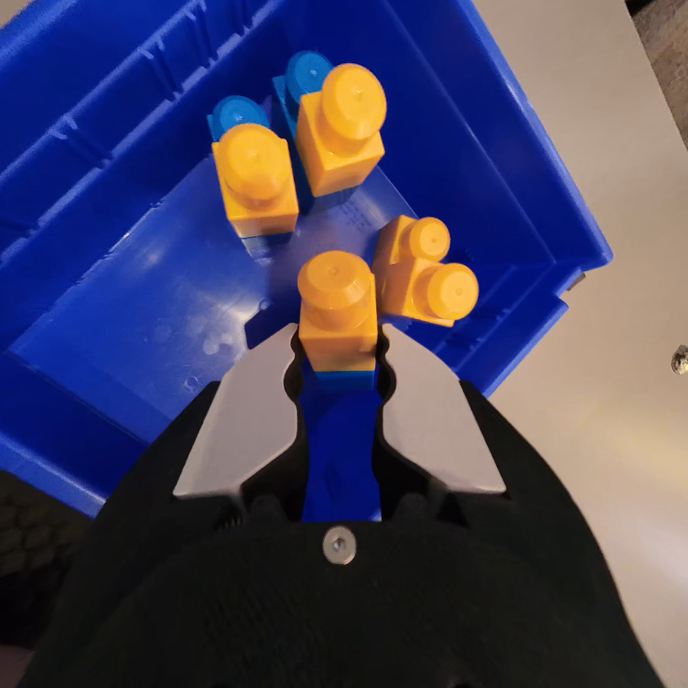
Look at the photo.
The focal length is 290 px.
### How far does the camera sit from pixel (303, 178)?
Estimated at 17.0 cm.

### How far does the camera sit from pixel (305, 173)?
Estimated at 16.3 cm.

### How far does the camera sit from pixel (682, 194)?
Estimated at 28.2 cm.

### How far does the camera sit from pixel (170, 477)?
Estimated at 6.5 cm.

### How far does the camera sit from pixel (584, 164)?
Estimated at 25.3 cm.

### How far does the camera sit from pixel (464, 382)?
Estimated at 9.3 cm.

